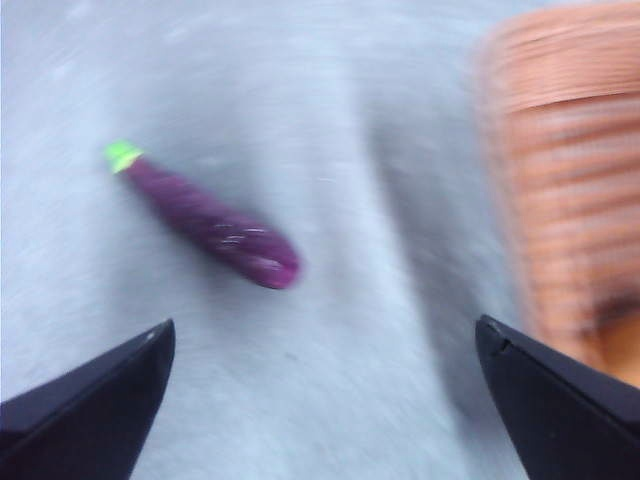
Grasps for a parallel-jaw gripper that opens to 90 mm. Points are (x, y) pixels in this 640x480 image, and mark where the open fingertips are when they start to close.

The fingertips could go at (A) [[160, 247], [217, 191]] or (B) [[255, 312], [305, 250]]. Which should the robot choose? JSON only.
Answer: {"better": "A", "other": "off_balance"}

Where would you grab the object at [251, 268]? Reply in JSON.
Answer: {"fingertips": [[170, 260], [219, 189]]}

